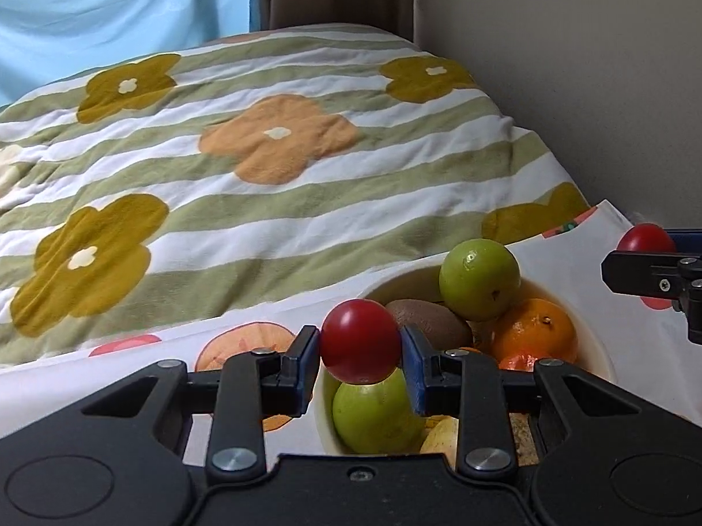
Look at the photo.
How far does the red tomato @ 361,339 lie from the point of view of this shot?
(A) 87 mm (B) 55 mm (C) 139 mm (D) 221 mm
(C)
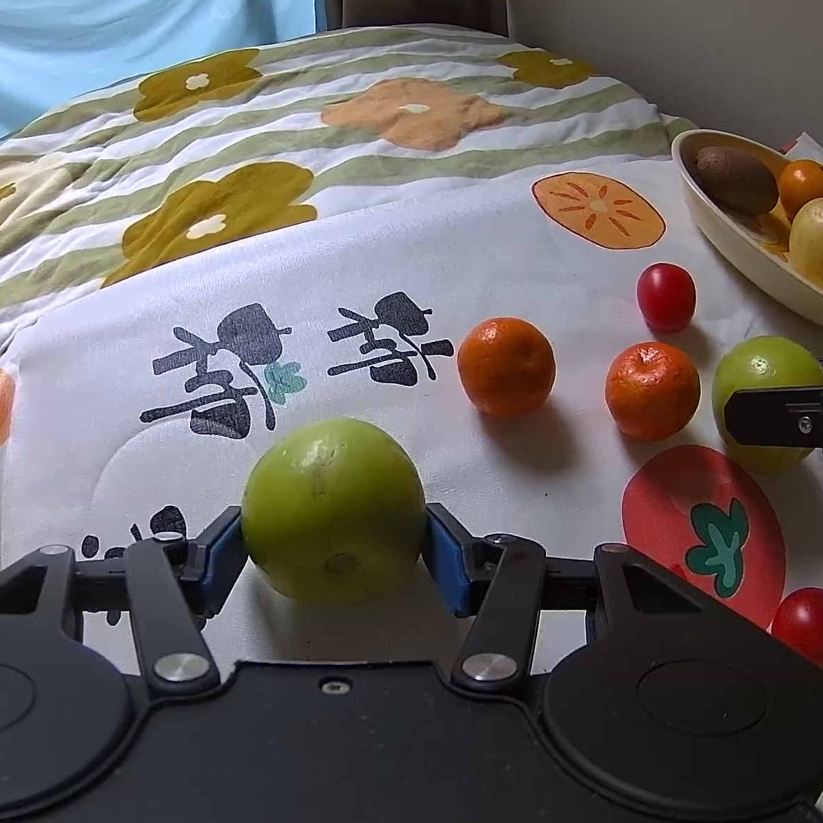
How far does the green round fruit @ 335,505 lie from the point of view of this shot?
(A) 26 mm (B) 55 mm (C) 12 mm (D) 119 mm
(D)
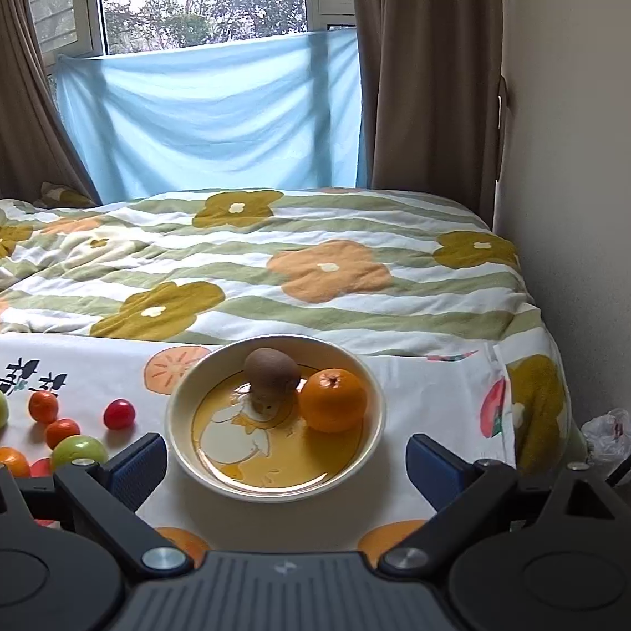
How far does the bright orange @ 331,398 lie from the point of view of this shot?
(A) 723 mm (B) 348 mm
(B)
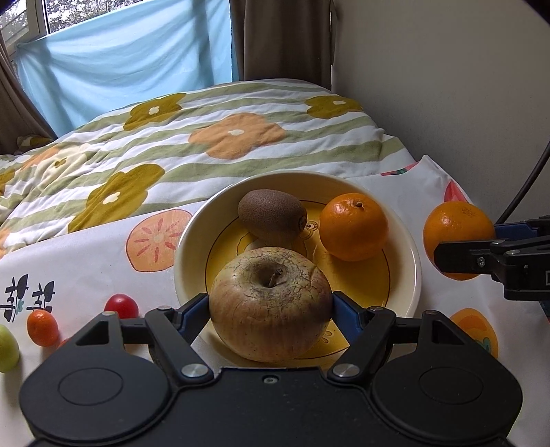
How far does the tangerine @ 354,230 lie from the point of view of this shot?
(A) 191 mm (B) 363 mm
(A)
